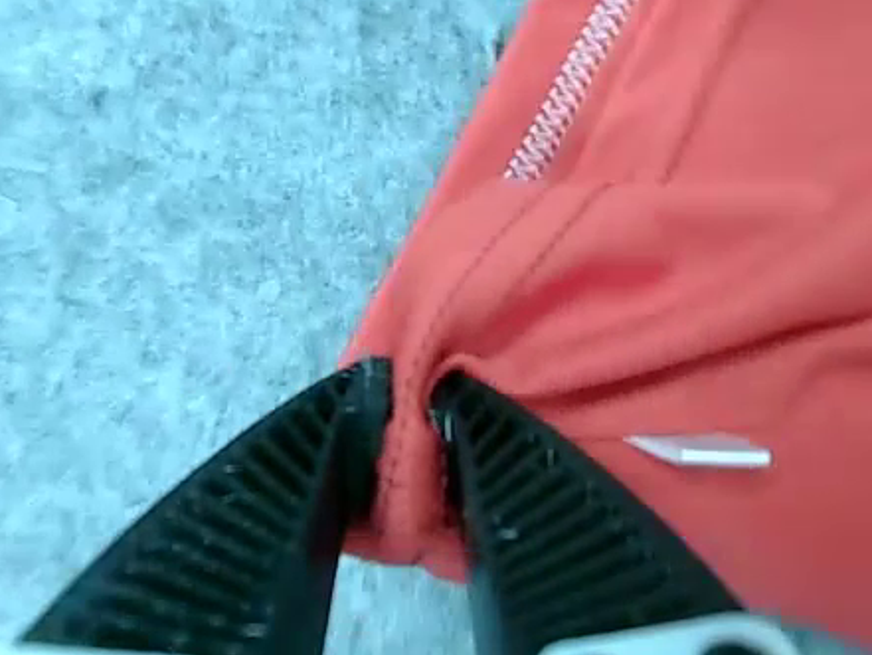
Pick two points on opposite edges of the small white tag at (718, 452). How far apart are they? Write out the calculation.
Actual span ≈ 2.0 cm
Edges: (643, 452), (770, 452)
Span in pixels = 770 - 643 = 127 px
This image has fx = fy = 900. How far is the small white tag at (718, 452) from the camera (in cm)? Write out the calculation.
Distance = focal length · actual span / span in pixels = 900 · 2.0 / 127 = 14.2 cm
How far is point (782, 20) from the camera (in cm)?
15.2
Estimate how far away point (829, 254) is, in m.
0.14
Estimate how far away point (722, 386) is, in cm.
14.5
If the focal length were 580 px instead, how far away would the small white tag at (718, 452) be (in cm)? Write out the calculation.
Distance = focal length · actual span / span in pixels = 580 · 2.0 / 127 = 9.1 cm
